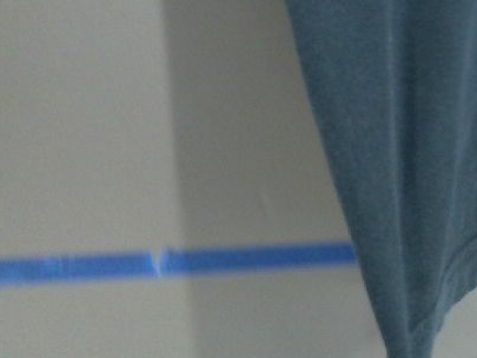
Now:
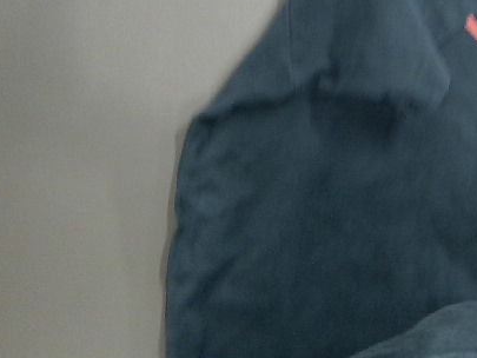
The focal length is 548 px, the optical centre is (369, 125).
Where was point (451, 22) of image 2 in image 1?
out of view
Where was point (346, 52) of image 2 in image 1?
out of view
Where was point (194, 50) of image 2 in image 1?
out of view
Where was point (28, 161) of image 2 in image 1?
out of view
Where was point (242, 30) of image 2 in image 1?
out of view
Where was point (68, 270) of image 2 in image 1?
out of view
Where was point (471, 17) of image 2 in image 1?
out of view
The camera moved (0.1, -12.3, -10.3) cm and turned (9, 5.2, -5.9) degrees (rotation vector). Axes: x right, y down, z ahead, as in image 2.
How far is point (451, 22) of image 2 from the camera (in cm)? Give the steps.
Same point in image 1: out of view, so can't triangulate
Depth ≈ 35.5 cm
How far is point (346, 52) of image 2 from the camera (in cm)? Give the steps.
Same point in image 1: out of view, so can't triangulate
Depth ≈ 32.4 cm
